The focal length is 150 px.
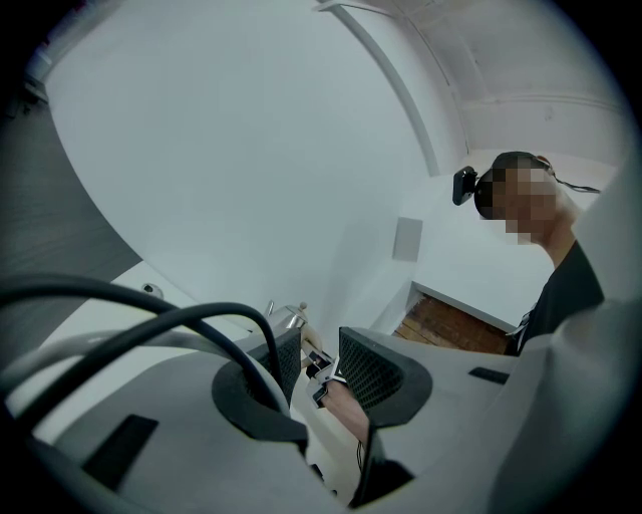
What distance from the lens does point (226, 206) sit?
39.9cm

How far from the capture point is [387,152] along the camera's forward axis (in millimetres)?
618

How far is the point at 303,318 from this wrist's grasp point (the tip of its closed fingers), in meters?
0.402

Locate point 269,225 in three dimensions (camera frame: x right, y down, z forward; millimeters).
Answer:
(-165, -93, 473)

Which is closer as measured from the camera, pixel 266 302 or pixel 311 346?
pixel 311 346

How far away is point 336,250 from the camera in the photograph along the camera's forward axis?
24.33 inches

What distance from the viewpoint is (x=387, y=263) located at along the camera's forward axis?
78.4 centimetres

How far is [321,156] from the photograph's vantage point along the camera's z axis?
0.489 metres

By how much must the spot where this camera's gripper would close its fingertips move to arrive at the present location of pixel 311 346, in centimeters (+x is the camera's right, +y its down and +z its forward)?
(-3.4, 21.5, 28.9)

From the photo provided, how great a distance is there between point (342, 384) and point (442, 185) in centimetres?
107.0

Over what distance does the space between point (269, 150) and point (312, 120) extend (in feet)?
0.654

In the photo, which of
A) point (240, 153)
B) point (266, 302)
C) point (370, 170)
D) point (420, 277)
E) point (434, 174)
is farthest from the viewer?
point (434, 174)

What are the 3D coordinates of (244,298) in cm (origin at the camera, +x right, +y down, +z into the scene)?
(-26.7, 15.7, 49.0)

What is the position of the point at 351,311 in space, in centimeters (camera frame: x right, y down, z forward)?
(15.5, 28.6, 71.7)

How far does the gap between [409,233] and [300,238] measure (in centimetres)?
54.5

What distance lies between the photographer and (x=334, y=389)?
0.953 ft

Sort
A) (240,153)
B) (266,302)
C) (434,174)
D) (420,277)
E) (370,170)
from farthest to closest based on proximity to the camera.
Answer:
(434,174) > (420,277) > (370,170) > (266,302) > (240,153)

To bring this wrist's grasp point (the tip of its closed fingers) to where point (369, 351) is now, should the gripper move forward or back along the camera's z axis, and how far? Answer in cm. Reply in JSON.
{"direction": "back", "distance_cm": 3.2}

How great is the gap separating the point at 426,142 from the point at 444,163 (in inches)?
9.55

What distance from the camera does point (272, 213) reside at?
0.468 m

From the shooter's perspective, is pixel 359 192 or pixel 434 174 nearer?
pixel 359 192

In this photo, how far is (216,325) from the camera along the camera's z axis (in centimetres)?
39.4

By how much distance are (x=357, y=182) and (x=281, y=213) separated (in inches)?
13.45

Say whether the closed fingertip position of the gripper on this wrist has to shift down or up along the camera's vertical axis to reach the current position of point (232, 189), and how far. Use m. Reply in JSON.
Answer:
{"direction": "up", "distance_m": 0.247}

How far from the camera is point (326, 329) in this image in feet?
2.306

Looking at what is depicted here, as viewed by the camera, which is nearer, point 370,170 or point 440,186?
point 370,170

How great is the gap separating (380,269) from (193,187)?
0.854m
